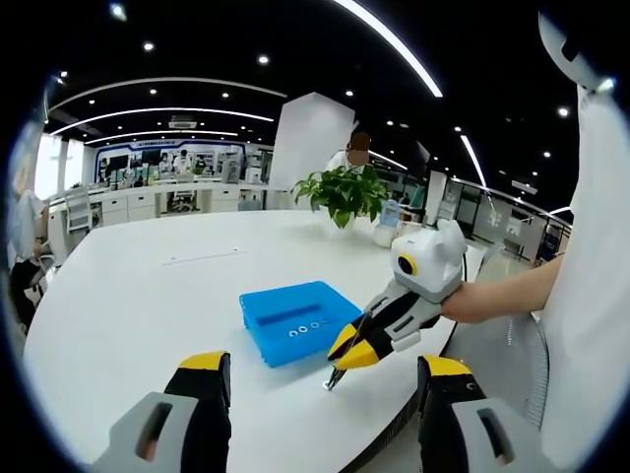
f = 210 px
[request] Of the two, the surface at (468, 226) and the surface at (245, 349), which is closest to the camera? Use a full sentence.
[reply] Comparing how far the surface at (468, 226) and the surface at (245, 349) are from the camera, the nearer is the surface at (245, 349).
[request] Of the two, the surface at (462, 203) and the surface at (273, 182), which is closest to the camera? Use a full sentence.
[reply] Comparing how far the surface at (462, 203) and the surface at (273, 182) are from the camera, the nearer is the surface at (273, 182).
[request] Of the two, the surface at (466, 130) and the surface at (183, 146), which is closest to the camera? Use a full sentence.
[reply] Comparing how far the surface at (466, 130) and the surface at (183, 146) are from the camera, the nearer is the surface at (466, 130).
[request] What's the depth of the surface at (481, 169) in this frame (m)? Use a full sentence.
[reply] As far as I can tell, the surface at (481, 169) is 3.58m from the camera.
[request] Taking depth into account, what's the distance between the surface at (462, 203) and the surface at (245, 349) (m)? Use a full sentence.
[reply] Measured in 3D, the distance from the surface at (462, 203) to the surface at (245, 349) is 5.72m.
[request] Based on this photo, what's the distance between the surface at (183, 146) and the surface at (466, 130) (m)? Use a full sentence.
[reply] Measured point to point, the surface at (183, 146) and the surface at (466, 130) are 6.12m apart.
